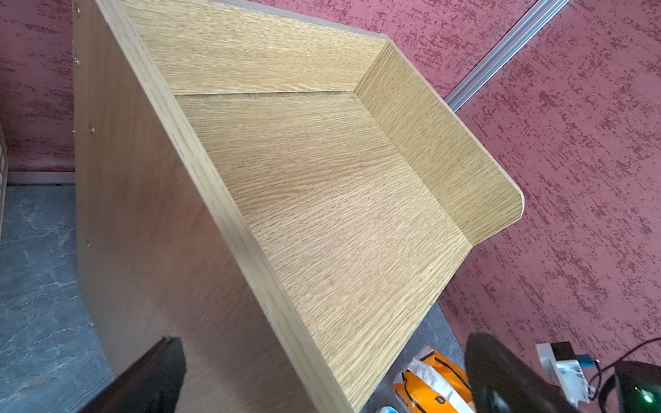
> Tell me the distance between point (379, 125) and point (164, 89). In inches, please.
11.9 in
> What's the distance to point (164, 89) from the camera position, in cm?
13.1 cm
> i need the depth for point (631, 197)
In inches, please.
21.6 in
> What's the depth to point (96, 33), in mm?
144 mm
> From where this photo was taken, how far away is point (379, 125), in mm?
393 mm
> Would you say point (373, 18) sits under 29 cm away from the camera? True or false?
false
